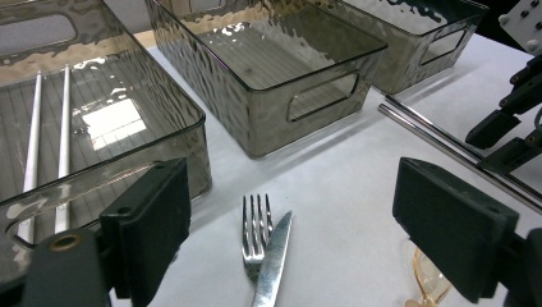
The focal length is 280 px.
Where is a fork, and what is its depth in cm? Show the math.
Pixel: (256, 233)
Edge pixels: (258, 195), (258, 274)
Size in pixels = 274 − 195 = 79 px
Actual size ≈ 5.6 cm
Distance = focal length × actual size ÷ size in pixels = 280 × 5.6 ÷ 79 = 19.8 cm
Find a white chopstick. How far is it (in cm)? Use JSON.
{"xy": [35, 128], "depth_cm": 26.2}
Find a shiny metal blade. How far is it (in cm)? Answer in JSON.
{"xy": [275, 251], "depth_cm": 19.3}
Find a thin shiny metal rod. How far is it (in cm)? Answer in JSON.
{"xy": [386, 111], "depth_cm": 31.1}
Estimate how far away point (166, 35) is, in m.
0.322
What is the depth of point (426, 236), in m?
0.082
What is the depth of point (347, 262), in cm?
19.6
